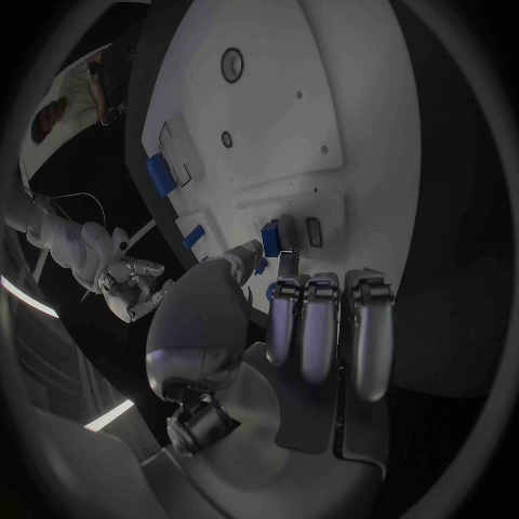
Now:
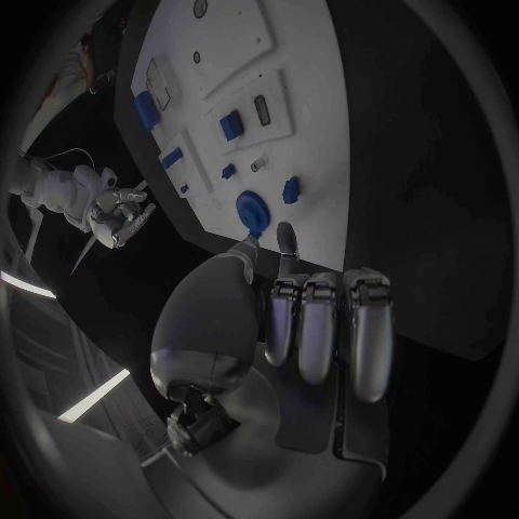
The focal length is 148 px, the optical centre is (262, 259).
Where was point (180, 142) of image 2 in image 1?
[202, 221]
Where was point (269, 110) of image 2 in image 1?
[323, 235]
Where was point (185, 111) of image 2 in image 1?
[208, 191]
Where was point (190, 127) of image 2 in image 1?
[215, 208]
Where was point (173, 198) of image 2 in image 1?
[189, 253]
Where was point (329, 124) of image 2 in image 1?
[386, 259]
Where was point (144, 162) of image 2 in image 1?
[158, 213]
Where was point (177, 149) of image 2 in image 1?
[199, 227]
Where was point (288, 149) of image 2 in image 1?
[335, 268]
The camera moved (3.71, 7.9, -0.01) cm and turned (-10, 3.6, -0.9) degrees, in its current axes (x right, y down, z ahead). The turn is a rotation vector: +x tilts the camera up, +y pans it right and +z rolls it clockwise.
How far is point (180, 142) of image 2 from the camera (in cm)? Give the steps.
Match in image 1: (202, 221)
Lens distortion: too large to triangulate
Estimated depth ≈ 20.9 cm
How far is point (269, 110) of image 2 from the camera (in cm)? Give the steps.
Match in image 1: (323, 235)
Lens distortion: small
Corrected for the turn = (323, 235) rotated by (10, -3.6, 0.9) degrees = (315, 209)
Parallax in y = 209 - 110 = 99 px
Pixels from centre = 209 - 259 = -50 px
Depth = (focal length * move down - pixels from centre * move ahead) / parallax = (148 * 7.9 - (-50) * (-0.01)) / 99 = (1169.2 - 0.5) / 99 = 1168.7 / 99 = 11.8 cm
